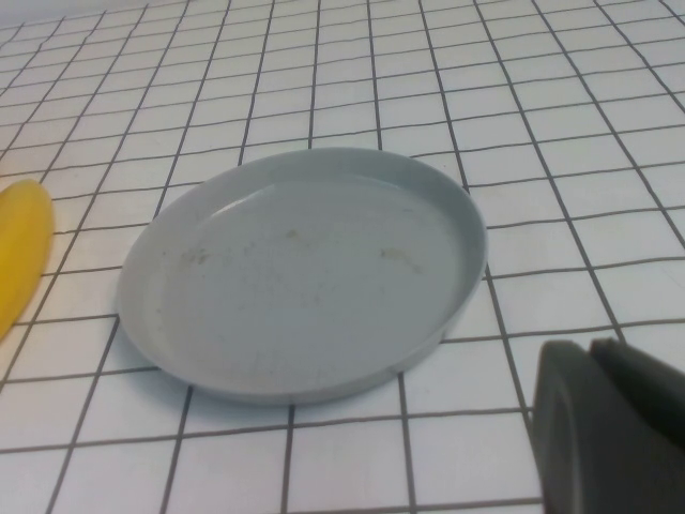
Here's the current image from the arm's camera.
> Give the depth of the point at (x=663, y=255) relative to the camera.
325 millimeters
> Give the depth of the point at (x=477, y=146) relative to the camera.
415 millimeters
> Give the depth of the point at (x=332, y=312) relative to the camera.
317 millimeters
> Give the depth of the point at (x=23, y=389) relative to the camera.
304 millimeters
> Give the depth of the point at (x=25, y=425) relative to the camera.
288 millimeters
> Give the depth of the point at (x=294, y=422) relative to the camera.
273 millimeters
